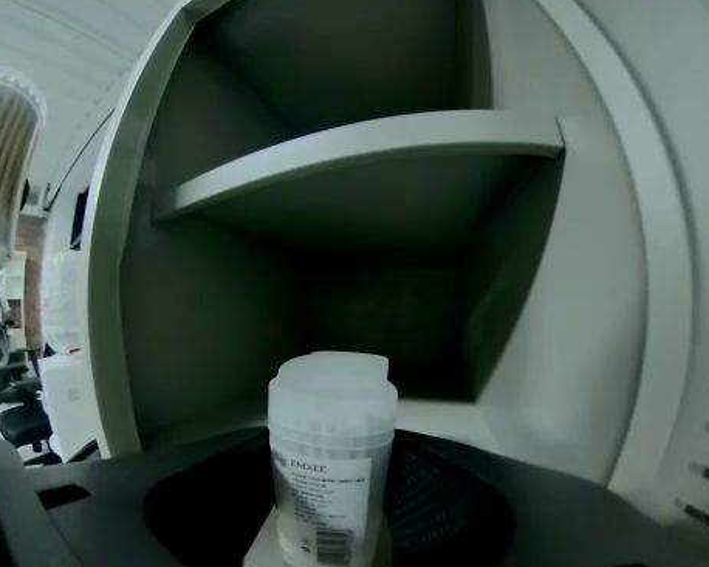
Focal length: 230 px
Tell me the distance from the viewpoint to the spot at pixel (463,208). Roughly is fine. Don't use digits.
Eight inches
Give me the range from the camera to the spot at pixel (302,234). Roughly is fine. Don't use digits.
Twelve inches
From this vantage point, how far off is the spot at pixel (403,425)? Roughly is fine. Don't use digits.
Eight inches
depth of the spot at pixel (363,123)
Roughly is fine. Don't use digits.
Five inches
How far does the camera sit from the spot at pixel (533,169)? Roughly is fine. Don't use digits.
Five inches
